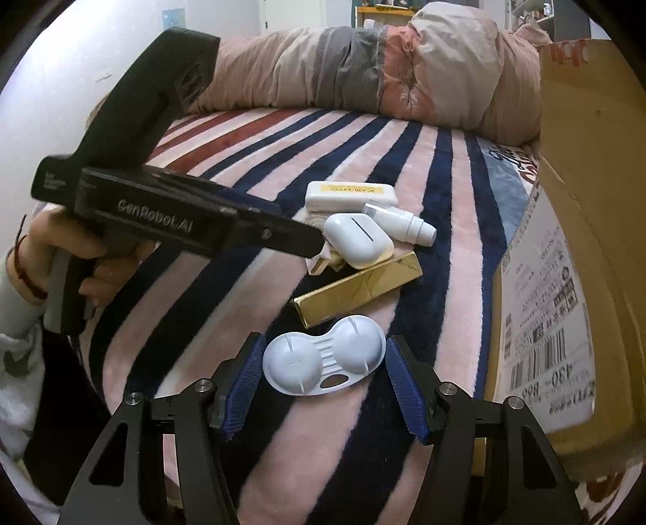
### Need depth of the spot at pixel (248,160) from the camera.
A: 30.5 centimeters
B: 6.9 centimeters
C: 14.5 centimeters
A

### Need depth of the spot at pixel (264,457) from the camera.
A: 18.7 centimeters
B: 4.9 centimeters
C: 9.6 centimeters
C

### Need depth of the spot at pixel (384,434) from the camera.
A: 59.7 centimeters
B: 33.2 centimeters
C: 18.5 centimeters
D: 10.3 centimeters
D

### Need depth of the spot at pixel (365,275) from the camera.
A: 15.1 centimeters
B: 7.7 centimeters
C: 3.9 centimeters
A

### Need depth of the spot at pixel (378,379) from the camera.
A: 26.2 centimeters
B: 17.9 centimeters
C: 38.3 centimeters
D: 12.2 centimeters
D

